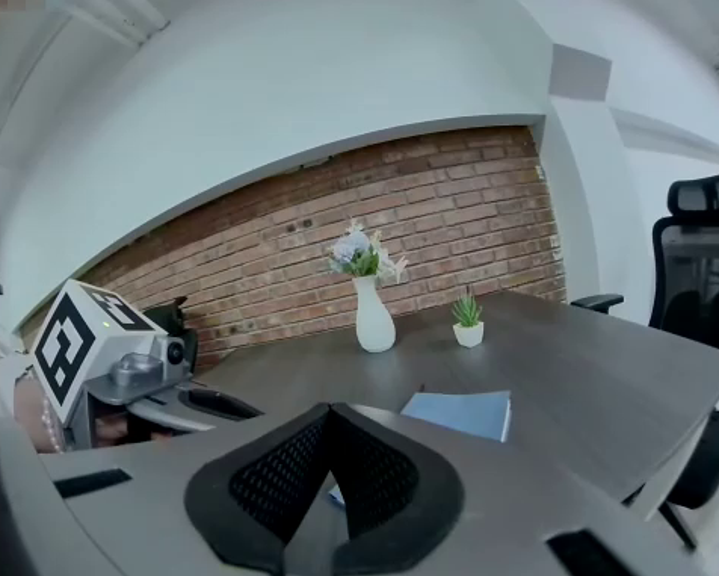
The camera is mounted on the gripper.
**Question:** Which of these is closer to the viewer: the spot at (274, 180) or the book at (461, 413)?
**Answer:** the book at (461, 413)

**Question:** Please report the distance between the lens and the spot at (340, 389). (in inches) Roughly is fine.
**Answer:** 18in

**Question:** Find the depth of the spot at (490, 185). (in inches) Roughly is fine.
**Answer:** 34in

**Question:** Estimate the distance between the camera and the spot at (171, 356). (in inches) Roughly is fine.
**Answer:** 5in

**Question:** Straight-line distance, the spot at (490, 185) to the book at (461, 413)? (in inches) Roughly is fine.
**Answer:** 36in

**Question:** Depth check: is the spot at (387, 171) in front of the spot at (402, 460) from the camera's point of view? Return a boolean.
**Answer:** false

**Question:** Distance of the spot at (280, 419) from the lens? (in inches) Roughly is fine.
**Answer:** 3in

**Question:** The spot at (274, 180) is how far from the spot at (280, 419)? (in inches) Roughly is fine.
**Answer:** 39in

